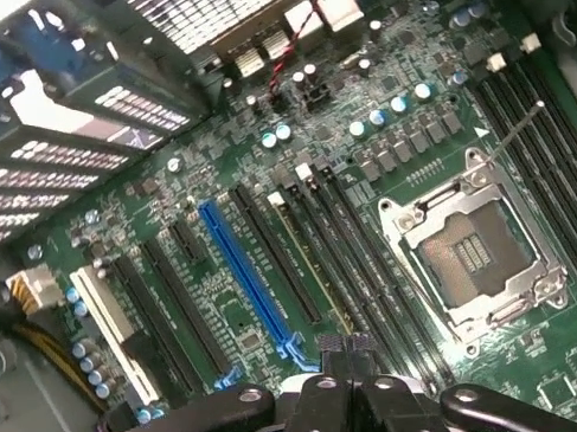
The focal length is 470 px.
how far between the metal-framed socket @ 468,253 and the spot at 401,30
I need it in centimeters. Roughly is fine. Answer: I'd say 13 centimeters.
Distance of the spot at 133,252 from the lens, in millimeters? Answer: 282 millimeters or so.
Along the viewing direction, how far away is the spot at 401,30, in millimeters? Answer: About 257 millimeters.
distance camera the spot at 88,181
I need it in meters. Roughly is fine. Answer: Roughly 0.27 meters from the viewpoint.
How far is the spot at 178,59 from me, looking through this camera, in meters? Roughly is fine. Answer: Maybe 0.23 meters.
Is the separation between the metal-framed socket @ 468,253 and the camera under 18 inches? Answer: yes
